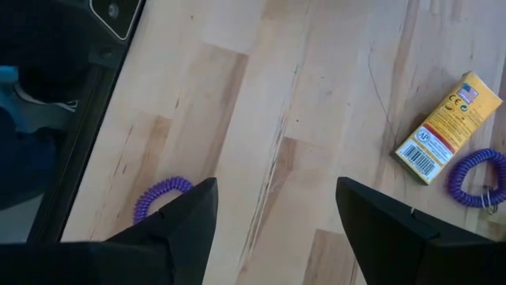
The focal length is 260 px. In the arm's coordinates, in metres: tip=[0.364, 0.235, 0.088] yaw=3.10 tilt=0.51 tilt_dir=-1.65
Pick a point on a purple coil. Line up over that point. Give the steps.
Purple coil: at (178, 183)
Spot straight below the gripper: (269, 183)
Error right in the image: about -0.068 m
Error up in the image: about -0.001 m
Image right, in the arm's axes = (cos(yaw), sin(yaw)) = (cos(3.10), sin(3.10)) = (-0.999, 0.042)
Image up, in the arm's axes = (-sin(yaw), cos(yaw)) = (-0.042, -0.999)
Move = error right * image right + error up * image up = -0.068 * (-0.999, 0.042) + (-0.001) * (-0.042, -0.999) = (0.068, -0.002) m
New position = tip + move = (0.364, 0.235) + (0.068, -0.002) = (0.432, 0.233) m
Distance to move = sqrt(0.068^2 + (-0.002)^2) = 0.068 m
Lined up before the move (within 0.02 m)? 0.068 >= 0.02, so no
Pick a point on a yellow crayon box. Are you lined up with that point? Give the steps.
Yellow crayon box: at (425, 151)
Spot straight below the gripper: (269, 183)
Error right in the image: about 0.123 m
Error up in the image: about 0.025 m
Image right, in the arm's axes = (cos(yaw), sin(yaw)) = (cos(3.10), sin(3.10)) = (-0.999, 0.042)
Image up, in the arm's axes = (-sin(yaw), cos(yaw)) = (-0.042, -0.999)
Move = error right * image right + error up * image up = 0.123 * (-0.999, 0.042) + 0.025 * (-0.042, -0.999) = (-0.124, -0.020) m
New position = tip + move = (0.364, 0.235) + (-0.124, -0.020) = (0.240, 0.215) m
Distance to move = sqrt((-0.124)^2 + (-0.020)^2) = 0.126 m
Lined up (within 0.02 m)? 0.126 >= 0.02, so no
